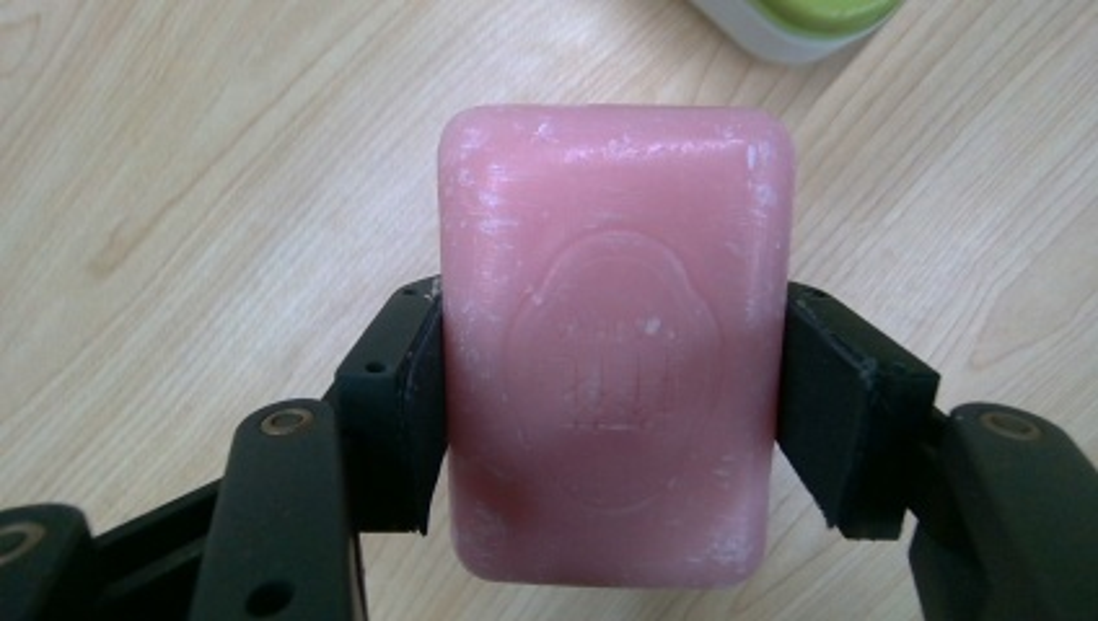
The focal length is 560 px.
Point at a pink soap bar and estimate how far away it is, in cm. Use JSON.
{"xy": [615, 203], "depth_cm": 7.0}
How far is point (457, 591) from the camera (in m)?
0.185
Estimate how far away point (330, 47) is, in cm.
16.4
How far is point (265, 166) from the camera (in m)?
0.167
